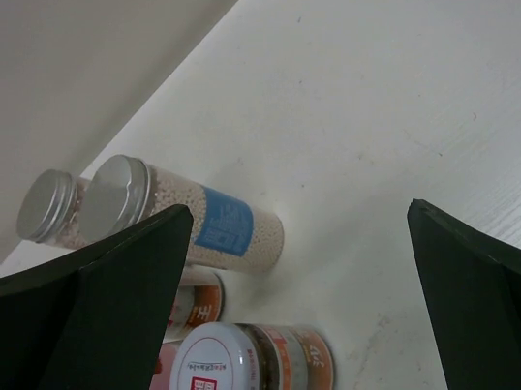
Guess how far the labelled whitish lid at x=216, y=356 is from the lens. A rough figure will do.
211 millimeters
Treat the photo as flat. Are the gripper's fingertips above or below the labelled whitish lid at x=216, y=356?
Above
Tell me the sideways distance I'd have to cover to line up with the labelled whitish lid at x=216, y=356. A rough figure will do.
Left by 48 millimeters
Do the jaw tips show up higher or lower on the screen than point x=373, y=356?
Higher
